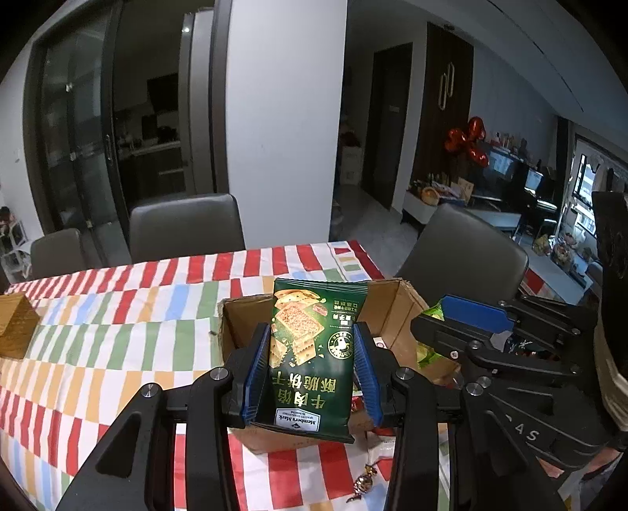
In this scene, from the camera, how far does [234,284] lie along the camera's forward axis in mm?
501

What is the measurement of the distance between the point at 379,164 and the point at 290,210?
212.0 cm

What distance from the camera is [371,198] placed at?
3.094 m

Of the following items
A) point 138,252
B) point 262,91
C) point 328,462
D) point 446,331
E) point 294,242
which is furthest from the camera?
point 294,242

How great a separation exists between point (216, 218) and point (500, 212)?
3.053 metres

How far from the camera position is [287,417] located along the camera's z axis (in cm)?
9.7

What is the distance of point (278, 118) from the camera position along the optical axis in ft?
3.438

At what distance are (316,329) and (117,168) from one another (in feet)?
5.241

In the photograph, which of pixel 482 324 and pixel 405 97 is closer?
pixel 482 324

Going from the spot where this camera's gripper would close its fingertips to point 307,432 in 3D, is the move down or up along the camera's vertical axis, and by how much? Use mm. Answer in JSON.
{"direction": "down", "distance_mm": 42}

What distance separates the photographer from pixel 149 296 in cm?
44.7

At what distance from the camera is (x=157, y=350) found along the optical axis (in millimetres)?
346

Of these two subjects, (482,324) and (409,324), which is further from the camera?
(409,324)

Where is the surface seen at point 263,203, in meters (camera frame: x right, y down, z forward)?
(-0.269, -0.364, 1.318)

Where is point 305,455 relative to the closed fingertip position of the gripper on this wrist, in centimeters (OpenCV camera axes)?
(-0.7, 20.6, 11.0)

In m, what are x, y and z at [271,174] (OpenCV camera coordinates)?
(-0.216, -0.500, 1.227)

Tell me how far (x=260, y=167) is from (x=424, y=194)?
1.571m

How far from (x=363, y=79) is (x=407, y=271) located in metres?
3.320

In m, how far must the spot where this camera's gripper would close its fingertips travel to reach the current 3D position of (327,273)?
0.419

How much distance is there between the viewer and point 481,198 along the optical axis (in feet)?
7.847

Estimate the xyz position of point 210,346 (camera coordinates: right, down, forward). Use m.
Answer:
(-0.170, 0.134, 0.369)

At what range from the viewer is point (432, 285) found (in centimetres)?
73.1

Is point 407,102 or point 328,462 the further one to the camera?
point 407,102

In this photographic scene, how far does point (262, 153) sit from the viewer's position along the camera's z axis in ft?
3.743

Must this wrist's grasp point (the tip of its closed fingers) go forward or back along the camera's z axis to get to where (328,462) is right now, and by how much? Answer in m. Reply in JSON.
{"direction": "forward", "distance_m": 0.104}

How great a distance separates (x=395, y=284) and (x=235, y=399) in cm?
27.2

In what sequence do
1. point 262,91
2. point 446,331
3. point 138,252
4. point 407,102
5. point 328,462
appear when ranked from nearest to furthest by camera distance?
1. point 446,331
2. point 328,462
3. point 138,252
4. point 262,91
5. point 407,102
